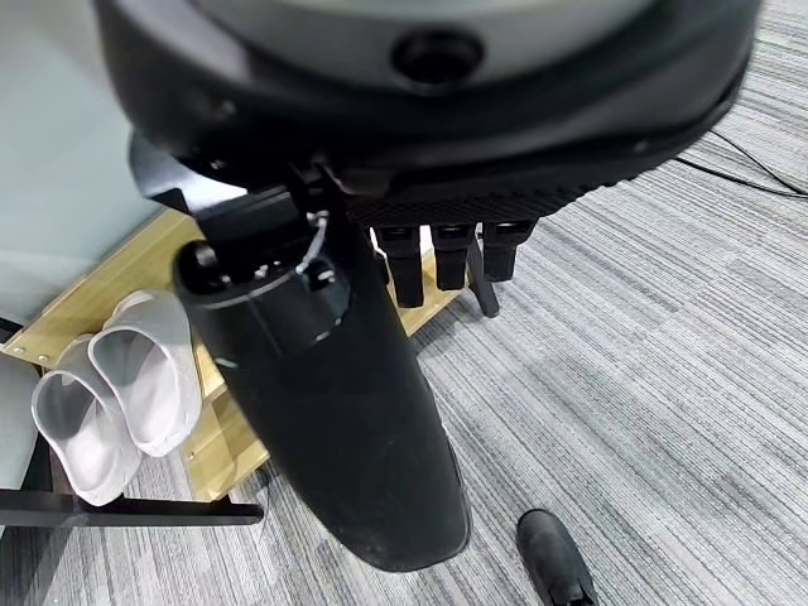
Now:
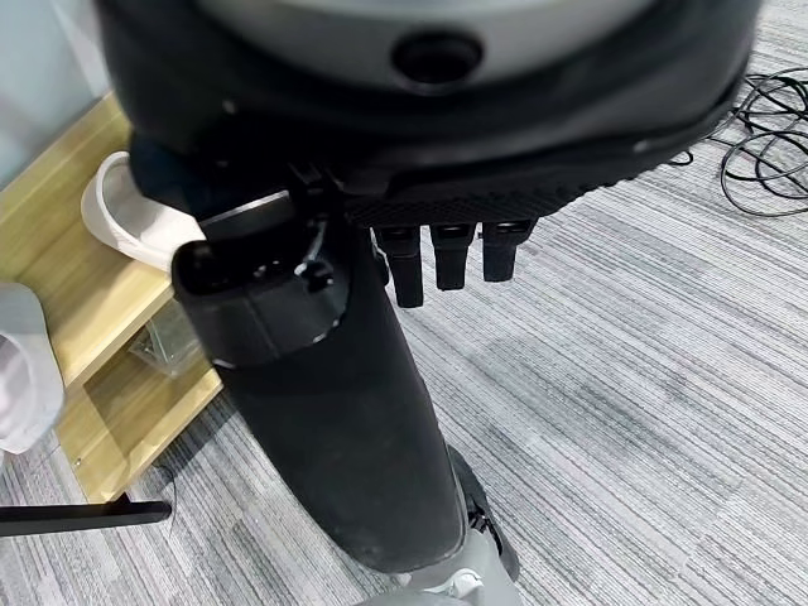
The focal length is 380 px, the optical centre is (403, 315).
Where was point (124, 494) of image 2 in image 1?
[227, 495]
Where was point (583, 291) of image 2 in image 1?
[735, 361]
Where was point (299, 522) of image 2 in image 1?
hidden
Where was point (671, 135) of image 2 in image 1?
on the gripper
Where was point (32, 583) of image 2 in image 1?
[132, 557]
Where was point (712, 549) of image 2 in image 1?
out of view
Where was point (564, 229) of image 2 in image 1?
[714, 285]
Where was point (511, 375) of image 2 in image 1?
[636, 447]
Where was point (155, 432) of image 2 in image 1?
hidden
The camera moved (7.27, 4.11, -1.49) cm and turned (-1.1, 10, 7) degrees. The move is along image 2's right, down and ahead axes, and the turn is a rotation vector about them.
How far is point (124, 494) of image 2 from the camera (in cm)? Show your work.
Match in image 1: (227, 495)
Lens distortion: small
Corrected for the turn = (227, 495) rotated by (1.1, -10, -7) degrees = (167, 529)
Parallax in x = 167 - 124 = 43 px
Pixels from centre = 167 - 403 = -236 px
Depth = (focal length × move right - pixels from centre × move ahead) / parallax = (380 × 7.27 - (-236) × (-1.49)) / 43 = (2762.6 - 351.64) / 43 = 2410.96 / 43 = 56.1 cm
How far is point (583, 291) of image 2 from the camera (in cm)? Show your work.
Match in image 1: (735, 361)
Lens distortion: small
Corrected for the turn = (735, 361) rotated by (1.1, -10, -7) degrees = (635, 316)
Parallax in x = 635 - 583 = 52 px
Pixels from centre = 635 - 403 = 232 px
Depth = (focal length × move right - pixels from centre × move ahead) / parallax = (380 × 7.27 - 232 × (-1.49)) / 52 = (2762.6 - (-345.68)) / 52 = 3108.28 / 52 = 59.8 cm
